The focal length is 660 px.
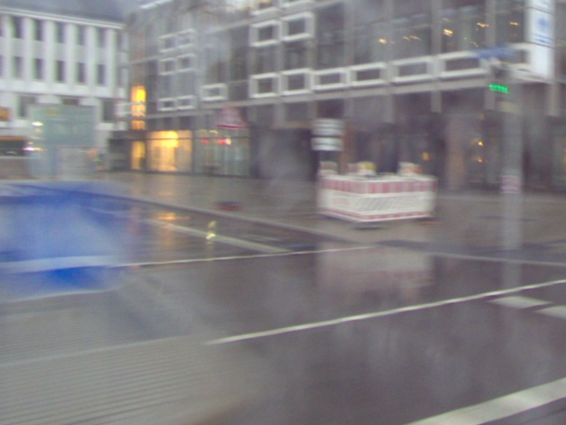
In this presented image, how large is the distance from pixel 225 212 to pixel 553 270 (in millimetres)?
10434

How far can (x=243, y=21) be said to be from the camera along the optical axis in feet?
112

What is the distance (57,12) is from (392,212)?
5370cm

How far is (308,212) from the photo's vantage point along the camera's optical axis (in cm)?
1795

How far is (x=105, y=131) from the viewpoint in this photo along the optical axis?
63.9 m

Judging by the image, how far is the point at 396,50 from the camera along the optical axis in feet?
95.4

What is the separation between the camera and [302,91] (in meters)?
30.4

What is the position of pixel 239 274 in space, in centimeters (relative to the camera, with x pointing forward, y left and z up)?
(920, 55, -79)

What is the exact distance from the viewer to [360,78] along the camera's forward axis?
2866cm

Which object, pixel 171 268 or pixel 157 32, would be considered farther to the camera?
pixel 157 32

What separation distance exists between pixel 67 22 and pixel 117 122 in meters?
13.4

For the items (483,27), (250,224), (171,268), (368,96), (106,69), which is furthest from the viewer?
(106,69)

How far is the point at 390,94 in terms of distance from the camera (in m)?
25.6

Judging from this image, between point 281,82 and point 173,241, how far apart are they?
20.0 metres

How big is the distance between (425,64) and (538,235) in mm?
14075

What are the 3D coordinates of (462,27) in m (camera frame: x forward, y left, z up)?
(24.25, -6.84, 6.80)

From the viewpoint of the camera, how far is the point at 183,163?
47856mm

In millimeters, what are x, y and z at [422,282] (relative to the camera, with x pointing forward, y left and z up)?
(15652, -3338, -1614)

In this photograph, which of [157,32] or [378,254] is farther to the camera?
[157,32]

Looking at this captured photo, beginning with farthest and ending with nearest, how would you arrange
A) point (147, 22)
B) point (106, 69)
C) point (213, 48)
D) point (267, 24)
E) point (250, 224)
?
point (106, 69), point (147, 22), point (213, 48), point (267, 24), point (250, 224)

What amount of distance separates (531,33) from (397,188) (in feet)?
25.1

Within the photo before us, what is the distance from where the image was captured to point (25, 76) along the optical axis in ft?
197
